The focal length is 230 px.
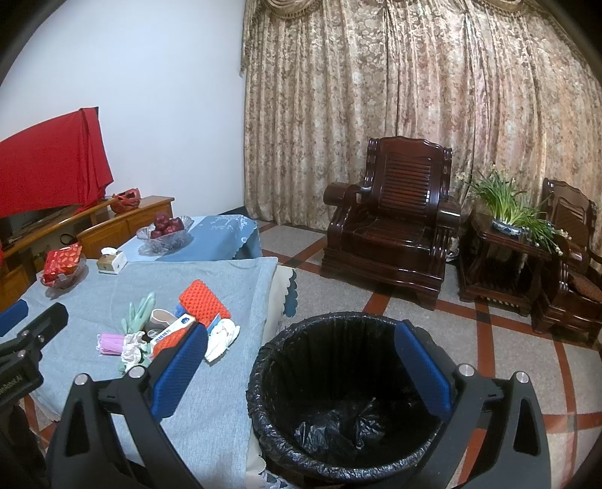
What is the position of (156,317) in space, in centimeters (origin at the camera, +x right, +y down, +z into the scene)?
(-28.2, 11.8, 37.4)

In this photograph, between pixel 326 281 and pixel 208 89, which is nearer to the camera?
pixel 326 281

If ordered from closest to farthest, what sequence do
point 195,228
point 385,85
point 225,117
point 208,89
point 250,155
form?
1. point 195,228
2. point 385,85
3. point 208,89
4. point 225,117
5. point 250,155

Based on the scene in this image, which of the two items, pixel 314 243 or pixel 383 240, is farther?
pixel 314 243

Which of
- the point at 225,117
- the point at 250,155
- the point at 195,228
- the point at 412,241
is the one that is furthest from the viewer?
the point at 250,155

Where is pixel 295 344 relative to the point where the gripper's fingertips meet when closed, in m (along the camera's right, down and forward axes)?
(-0.013, 0.131, 0.292)

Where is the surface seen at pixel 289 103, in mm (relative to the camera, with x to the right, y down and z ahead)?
(-131, -1613, 2052)

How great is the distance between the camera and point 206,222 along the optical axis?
3.721ft

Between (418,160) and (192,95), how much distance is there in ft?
7.262

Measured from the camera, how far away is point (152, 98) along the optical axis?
137.7 centimetres

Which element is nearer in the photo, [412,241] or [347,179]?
[412,241]

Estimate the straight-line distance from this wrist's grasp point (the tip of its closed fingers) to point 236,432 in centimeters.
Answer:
26.8

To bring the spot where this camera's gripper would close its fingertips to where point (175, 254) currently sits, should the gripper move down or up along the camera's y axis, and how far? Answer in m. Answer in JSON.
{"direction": "up", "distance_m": 0.047}

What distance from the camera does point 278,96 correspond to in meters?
2.041

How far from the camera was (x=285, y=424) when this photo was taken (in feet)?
1.057

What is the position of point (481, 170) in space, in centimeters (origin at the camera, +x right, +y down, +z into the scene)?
(137.5, -66.0, 128.3)

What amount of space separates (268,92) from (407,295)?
246.0 cm

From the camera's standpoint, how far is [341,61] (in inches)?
63.06

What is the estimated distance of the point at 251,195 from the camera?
8.984 ft

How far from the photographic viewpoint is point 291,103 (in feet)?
6.668

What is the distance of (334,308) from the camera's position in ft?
4.261

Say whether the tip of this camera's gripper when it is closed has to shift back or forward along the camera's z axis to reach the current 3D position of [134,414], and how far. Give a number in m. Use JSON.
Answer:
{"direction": "back", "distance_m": 0.084}

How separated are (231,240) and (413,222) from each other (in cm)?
135.0

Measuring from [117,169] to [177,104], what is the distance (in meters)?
0.863

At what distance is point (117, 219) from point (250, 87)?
2136 mm

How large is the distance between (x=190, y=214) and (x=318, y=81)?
188.9cm

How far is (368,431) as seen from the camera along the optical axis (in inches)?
16.74
